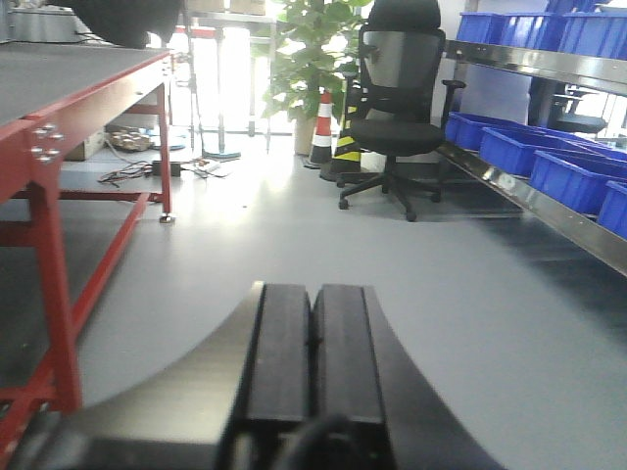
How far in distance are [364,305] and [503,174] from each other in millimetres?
2291

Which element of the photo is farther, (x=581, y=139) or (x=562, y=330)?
(x=581, y=139)

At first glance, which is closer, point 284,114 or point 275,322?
point 275,322

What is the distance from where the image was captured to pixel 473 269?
208.8 centimetres

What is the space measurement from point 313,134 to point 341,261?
1605 mm

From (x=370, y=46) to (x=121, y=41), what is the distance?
1348 mm

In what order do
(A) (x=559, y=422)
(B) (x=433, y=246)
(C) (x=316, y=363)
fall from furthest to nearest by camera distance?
1. (B) (x=433, y=246)
2. (A) (x=559, y=422)
3. (C) (x=316, y=363)

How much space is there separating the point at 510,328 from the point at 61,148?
149.1cm

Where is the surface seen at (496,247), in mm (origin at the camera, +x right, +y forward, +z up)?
(912, 2316, -172)

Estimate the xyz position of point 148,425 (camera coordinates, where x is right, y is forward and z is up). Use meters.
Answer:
(-0.022, 0.068, -0.030)

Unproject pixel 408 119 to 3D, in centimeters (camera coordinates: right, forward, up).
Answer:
(61.4, 287.1, 53.8)

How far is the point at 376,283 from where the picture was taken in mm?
1923

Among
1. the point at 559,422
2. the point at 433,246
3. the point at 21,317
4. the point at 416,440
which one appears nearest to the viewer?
the point at 416,440

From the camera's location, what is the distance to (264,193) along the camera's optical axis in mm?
2835

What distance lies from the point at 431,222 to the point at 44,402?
1944 mm

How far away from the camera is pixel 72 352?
1100mm

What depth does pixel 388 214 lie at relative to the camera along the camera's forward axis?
262.7 centimetres

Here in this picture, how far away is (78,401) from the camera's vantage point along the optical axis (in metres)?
1.146

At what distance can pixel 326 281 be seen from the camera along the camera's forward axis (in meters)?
1.907

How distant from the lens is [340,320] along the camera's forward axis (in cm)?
10.7

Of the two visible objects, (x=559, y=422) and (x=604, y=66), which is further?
(x=604, y=66)

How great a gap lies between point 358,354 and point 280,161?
342.3 centimetres

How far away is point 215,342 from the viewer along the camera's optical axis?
9.7cm
